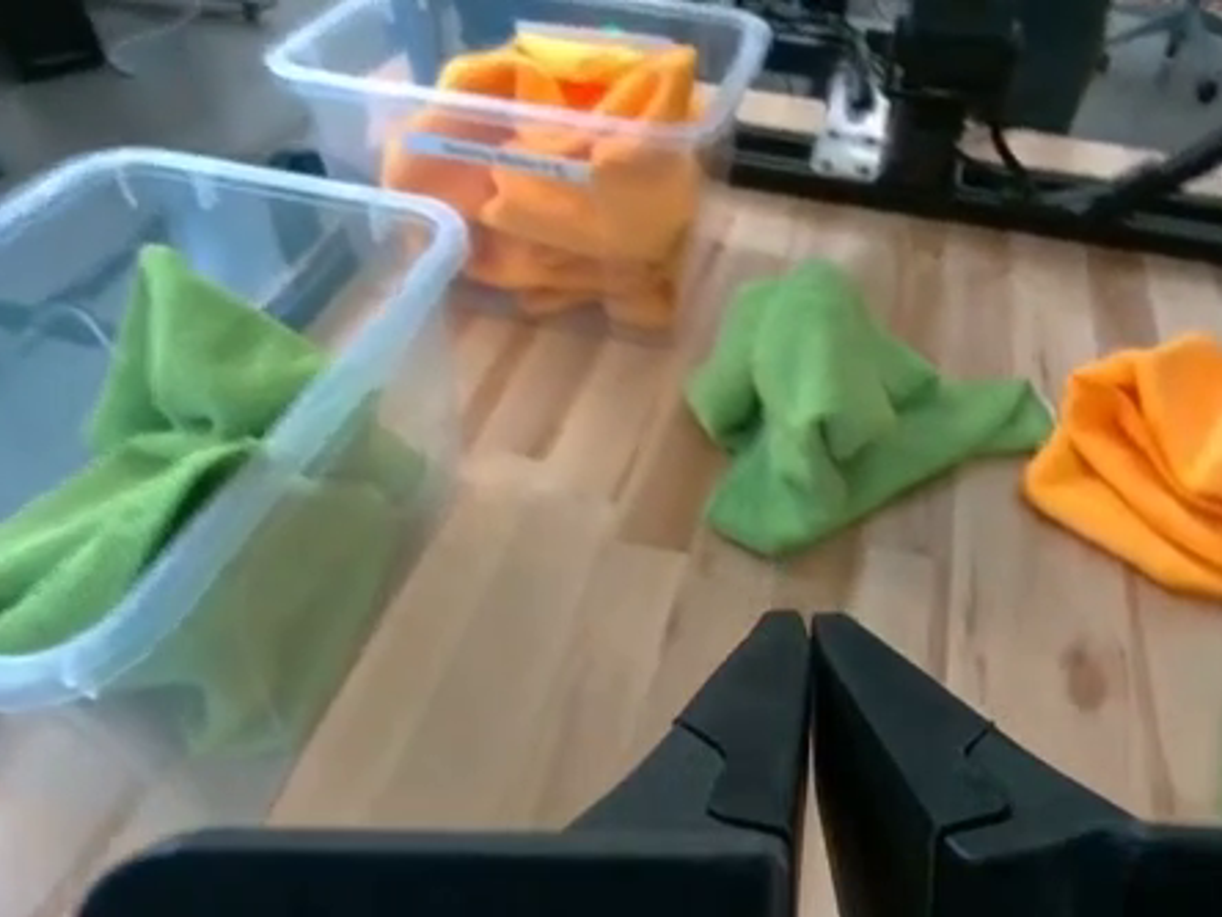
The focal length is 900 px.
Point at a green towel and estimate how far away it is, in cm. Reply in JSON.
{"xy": [827, 408], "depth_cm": 40.6}
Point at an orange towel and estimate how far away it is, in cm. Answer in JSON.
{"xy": [1212, 458], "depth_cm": 47.8}
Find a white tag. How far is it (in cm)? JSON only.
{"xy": [441, 147], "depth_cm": 48.2}
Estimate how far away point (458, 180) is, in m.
0.500
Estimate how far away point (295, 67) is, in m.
0.470
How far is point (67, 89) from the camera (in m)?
2.574
